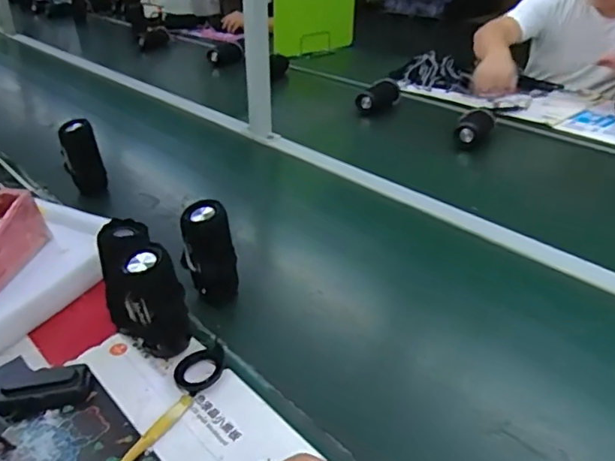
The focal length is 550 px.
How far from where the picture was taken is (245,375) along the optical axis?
0.657 meters

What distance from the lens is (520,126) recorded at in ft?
4.556

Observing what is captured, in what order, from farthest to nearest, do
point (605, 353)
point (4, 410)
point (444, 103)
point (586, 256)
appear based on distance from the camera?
point (444, 103)
point (586, 256)
point (605, 353)
point (4, 410)

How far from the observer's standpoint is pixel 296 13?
206.6 cm

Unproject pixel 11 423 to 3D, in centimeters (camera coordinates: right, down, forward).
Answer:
(-33.7, 22.0, 61.5)

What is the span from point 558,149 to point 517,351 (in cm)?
55.1

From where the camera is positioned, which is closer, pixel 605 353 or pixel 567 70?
pixel 605 353

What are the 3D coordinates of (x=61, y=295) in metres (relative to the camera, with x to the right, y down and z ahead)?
(-0.353, 0.093, 0.777)

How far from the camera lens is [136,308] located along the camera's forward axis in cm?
64.8

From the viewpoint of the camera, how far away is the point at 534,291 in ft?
3.464

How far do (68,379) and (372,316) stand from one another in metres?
0.660

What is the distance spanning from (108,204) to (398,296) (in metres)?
0.651

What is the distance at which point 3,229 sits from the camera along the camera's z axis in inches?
31.34

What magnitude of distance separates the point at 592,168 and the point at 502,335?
53.2 centimetres

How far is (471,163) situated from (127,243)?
0.965 metres

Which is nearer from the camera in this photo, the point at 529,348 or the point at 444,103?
the point at 529,348

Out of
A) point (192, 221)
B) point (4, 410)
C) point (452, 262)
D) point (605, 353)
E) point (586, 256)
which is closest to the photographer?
point (4, 410)

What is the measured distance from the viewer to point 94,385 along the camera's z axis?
654mm

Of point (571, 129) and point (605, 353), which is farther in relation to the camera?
point (571, 129)

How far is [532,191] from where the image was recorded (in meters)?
1.390

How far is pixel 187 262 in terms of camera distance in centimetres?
78.8

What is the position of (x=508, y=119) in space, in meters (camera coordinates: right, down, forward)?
(0.499, -0.277, 1.402)

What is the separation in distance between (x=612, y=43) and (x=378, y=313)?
3.808ft
